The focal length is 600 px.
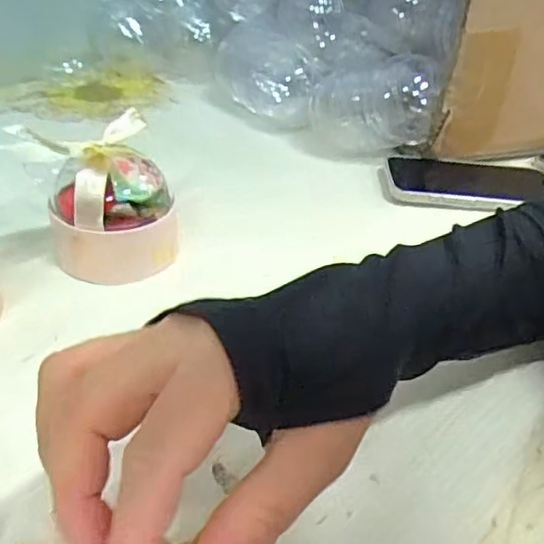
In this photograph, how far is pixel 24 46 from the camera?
106.7cm

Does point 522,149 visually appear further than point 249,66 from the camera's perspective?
No

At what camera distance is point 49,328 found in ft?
1.245

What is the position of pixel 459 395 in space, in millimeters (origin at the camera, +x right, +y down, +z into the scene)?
(105, 69, 336)

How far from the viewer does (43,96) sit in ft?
2.188

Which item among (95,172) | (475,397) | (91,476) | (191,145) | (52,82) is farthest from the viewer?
(52,82)

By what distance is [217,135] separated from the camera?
2.065ft

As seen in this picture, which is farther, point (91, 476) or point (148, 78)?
point (148, 78)

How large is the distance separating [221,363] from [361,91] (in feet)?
1.473

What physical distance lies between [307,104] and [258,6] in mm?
183

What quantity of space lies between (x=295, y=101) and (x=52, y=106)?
0.265 m

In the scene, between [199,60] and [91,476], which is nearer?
[91,476]

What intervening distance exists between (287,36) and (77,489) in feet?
1.842

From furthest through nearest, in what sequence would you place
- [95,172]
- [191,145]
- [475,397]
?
[191,145]
[95,172]
[475,397]

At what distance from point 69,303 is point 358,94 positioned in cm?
32.9

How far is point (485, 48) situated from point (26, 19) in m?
0.811

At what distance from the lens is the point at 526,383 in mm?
349

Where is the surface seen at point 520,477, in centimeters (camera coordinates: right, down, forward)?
(12.2, 10.1, 29.6)

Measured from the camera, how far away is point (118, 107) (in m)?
0.657

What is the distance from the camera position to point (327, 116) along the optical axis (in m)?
0.602

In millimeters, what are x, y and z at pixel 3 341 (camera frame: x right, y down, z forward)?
(-162, 42, 362)

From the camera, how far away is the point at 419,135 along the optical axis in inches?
22.18

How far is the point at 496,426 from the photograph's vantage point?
1.057 ft
